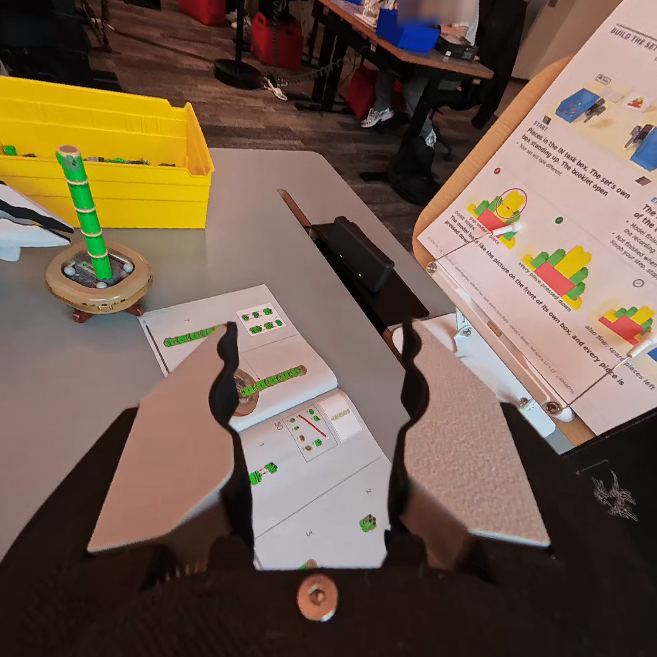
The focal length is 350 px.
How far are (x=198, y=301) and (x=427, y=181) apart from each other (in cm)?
232.4

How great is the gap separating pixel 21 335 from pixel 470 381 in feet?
1.510

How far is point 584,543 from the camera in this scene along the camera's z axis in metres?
0.058

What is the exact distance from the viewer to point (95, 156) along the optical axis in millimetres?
604

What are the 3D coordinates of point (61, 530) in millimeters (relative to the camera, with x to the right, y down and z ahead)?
(-48, 36, 59)

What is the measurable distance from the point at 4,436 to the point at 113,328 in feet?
0.482

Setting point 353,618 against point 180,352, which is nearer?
point 353,618

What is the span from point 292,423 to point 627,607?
0.347 meters

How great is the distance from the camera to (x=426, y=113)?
2.294 metres

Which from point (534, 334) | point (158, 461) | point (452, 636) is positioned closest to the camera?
point (452, 636)

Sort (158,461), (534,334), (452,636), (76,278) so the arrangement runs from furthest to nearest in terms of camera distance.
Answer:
(76,278), (534,334), (158,461), (452,636)

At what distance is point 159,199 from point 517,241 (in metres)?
0.460

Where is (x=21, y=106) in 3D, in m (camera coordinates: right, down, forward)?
(-0.448, -0.320, 0.530)

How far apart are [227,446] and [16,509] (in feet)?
1.072

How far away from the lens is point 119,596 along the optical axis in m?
0.050

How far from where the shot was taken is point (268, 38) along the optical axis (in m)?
3.324

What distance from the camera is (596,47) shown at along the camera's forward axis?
1.081 ft

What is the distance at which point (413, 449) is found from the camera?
0.251ft

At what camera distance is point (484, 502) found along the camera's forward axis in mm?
65

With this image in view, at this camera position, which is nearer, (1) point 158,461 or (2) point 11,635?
(2) point 11,635

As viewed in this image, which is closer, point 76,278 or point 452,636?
point 452,636

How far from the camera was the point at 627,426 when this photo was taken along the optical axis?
0.694ft

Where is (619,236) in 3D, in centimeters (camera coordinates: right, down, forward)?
(24.5, -7.6, 30.6)
